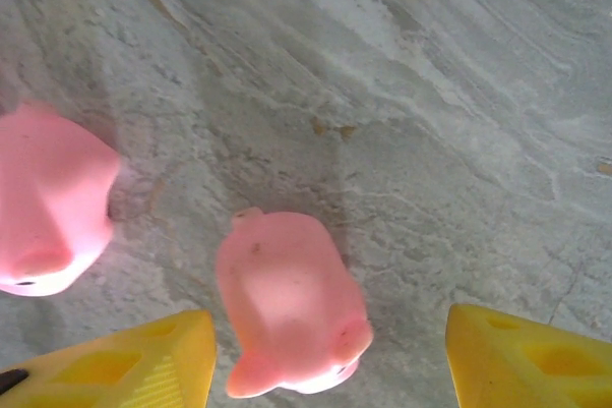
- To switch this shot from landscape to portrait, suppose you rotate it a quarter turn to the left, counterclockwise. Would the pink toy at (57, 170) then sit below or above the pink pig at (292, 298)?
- below
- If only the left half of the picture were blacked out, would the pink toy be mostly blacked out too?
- yes
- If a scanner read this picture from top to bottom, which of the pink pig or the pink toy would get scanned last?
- the pink pig
